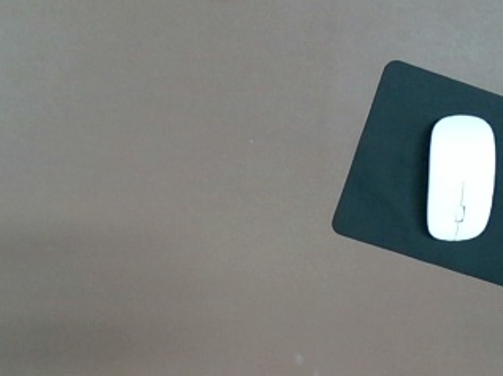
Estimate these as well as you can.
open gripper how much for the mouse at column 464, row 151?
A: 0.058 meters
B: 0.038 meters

A

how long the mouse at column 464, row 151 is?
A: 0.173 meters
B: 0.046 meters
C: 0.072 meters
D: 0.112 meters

D

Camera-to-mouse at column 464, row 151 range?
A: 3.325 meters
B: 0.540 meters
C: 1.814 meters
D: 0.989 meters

B

